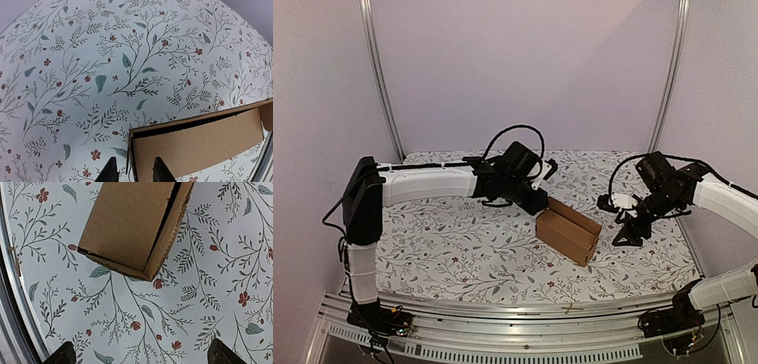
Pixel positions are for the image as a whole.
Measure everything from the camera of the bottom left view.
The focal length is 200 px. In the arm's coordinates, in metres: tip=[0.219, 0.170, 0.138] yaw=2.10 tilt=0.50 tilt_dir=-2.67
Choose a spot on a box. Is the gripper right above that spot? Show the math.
Box: at (138, 199)
Spot straight below the gripper: (137, 303)
Offset right in the picture ≈ 0.002 m
Offset up in the picture ≈ 0.090 m
Picture right, in the arm's axes = (cos(yaw), sin(yaw)) = (cos(2.10), sin(2.10)) = (-0.505, 0.863)
Picture up, in the arm's axes = (-sin(yaw), cos(yaw)) = (-0.863, -0.505)
Move = offset right × picture right + offset up × picture up = 0.002 × (-0.505, 0.863) + 0.090 × (-0.863, -0.505) = (-0.079, -0.044) m
New position = tip + move = (0.219, 0.170) + (-0.079, -0.044) = (0.140, 0.126) m
Length of the move = √((-0.079)² + (-0.044)²) = 0.090 m
Lined up (within 0.02 m)? 0.090 ≥ 0.02, so no
